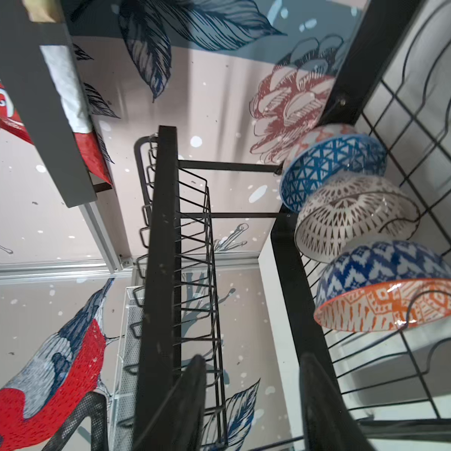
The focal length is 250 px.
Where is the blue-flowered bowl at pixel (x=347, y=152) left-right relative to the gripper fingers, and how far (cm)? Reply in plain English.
The lateral shift required before the jaws line up with the blue-flowered bowl at pixel (x=347, y=152) is 9 cm to the right.
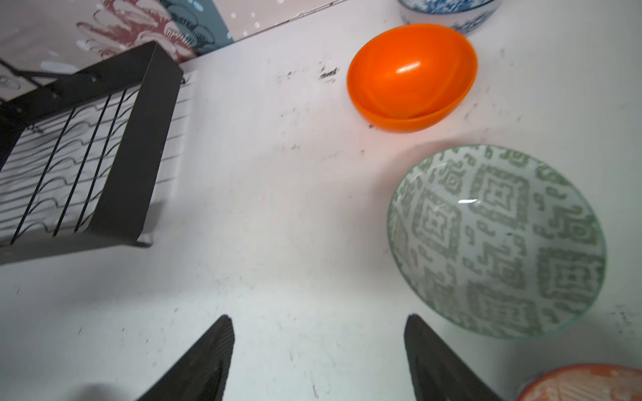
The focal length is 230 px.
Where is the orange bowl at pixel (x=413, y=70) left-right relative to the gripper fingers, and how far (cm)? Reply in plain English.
The lateral shift required before the jaws line up with the orange bowl at pixel (x=413, y=70) is 10 cm to the right.
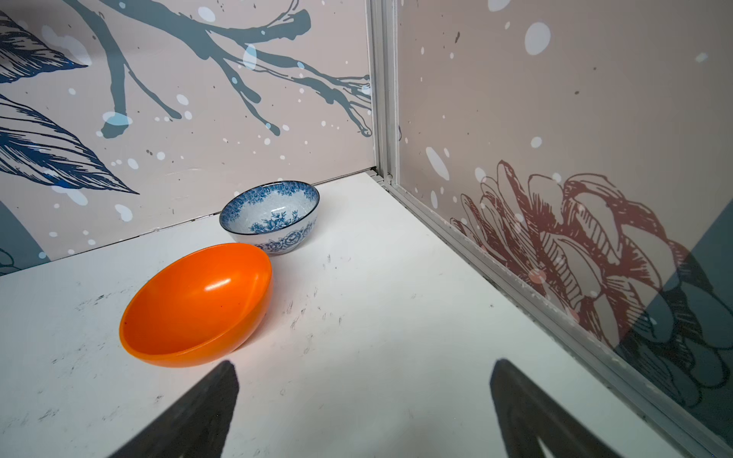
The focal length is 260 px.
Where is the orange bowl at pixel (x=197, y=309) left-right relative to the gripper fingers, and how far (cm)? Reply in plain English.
The lateral shift required before the jaws line up with the orange bowl at pixel (x=197, y=309) is 16 cm to the left.
